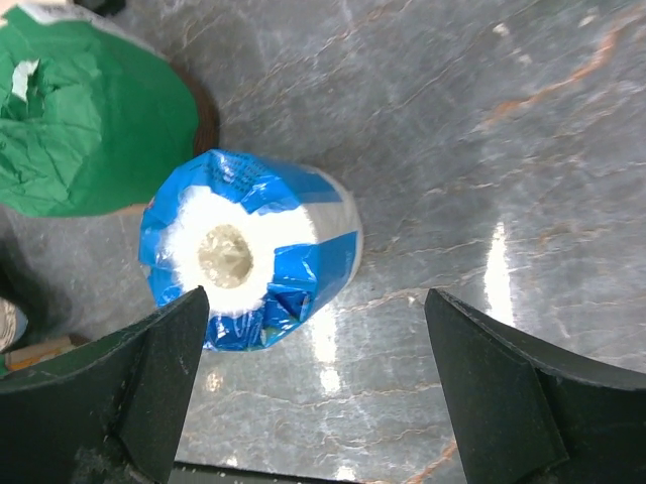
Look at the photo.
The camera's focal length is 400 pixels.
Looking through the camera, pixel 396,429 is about 30.2 centimetres away.
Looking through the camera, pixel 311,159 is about 29.7 centimetres away.
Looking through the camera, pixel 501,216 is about 26.0 centimetres away.
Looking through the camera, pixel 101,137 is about 21.5 centimetres away.
